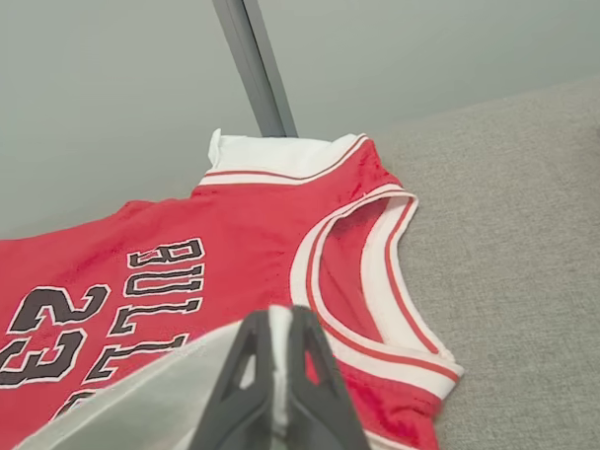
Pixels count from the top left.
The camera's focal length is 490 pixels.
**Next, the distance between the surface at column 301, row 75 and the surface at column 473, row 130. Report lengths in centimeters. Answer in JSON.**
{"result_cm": 38.2}

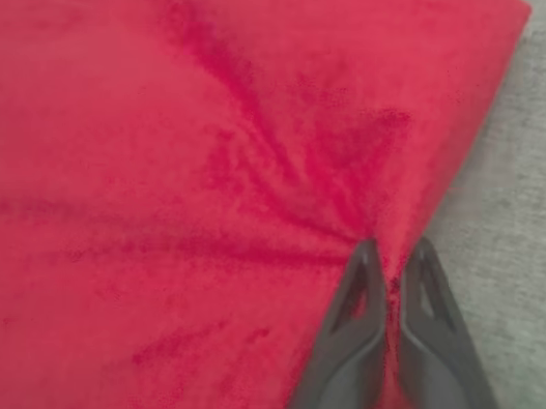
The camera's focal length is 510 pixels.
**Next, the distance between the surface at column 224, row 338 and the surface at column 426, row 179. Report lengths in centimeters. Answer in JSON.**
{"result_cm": 4.8}

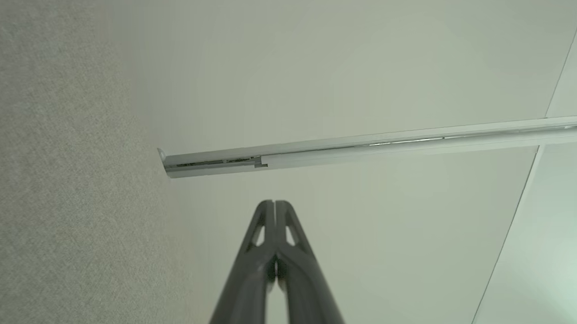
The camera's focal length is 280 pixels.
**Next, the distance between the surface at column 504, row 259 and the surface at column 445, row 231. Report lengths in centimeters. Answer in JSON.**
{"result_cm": 29.2}

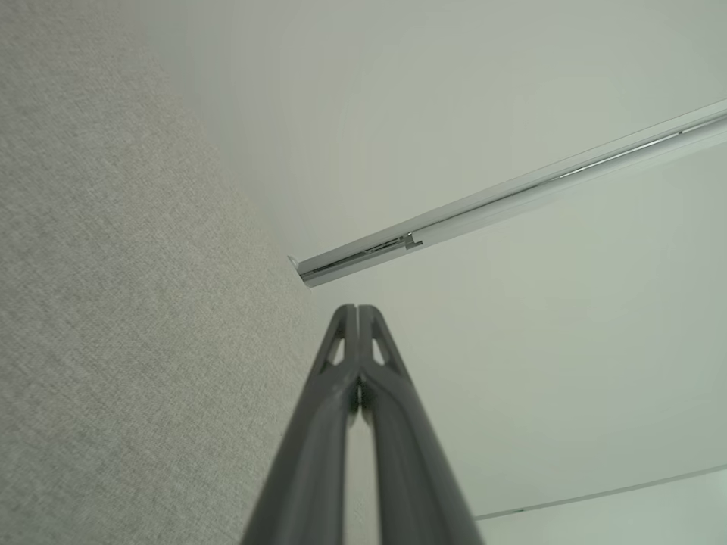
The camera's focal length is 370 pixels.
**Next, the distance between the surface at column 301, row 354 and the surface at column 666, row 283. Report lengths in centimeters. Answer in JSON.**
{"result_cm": 83.1}

